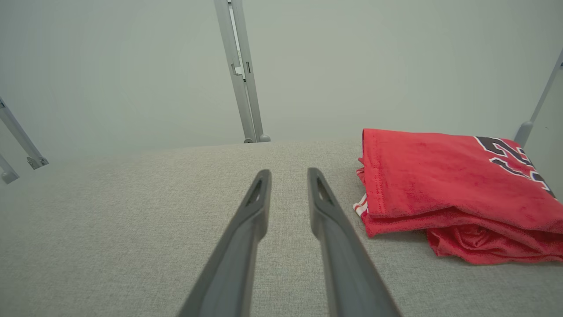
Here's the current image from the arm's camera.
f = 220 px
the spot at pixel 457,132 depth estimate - 0.75 metres
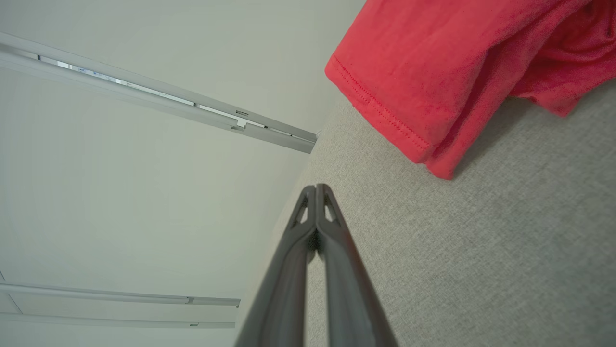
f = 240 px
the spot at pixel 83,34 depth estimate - 0.52 metres
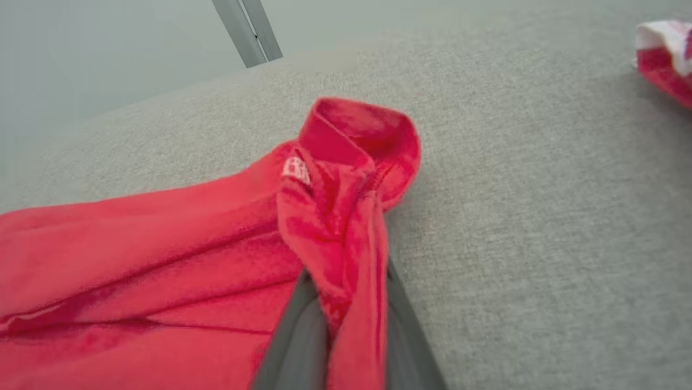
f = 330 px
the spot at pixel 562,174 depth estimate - 0.13 metres
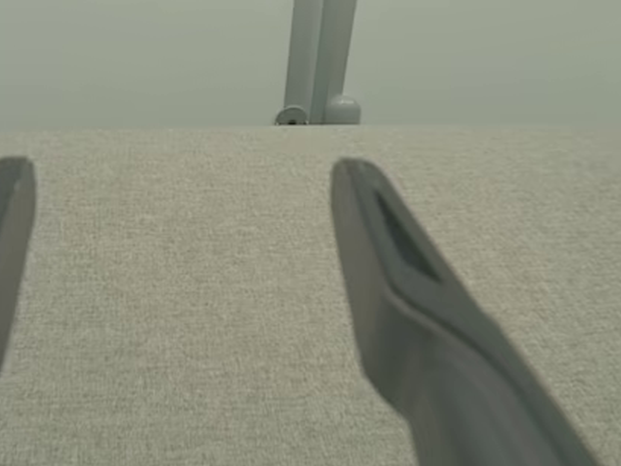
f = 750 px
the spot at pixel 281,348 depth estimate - 0.31 metres
